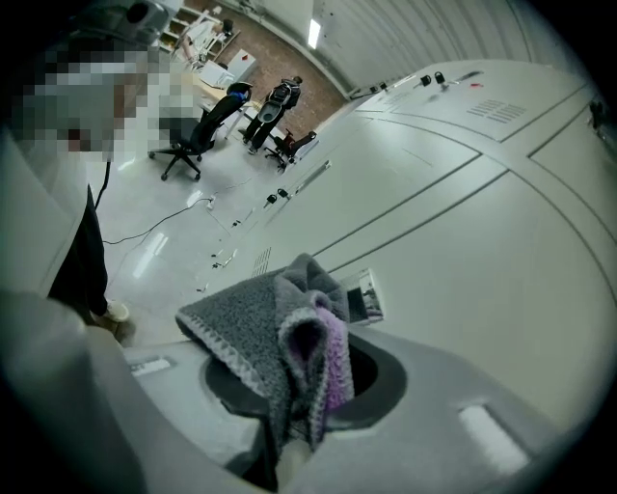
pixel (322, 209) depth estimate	21.8 cm
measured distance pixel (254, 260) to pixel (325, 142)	43.7 cm
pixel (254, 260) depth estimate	32.6 cm
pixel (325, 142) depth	42.4 cm
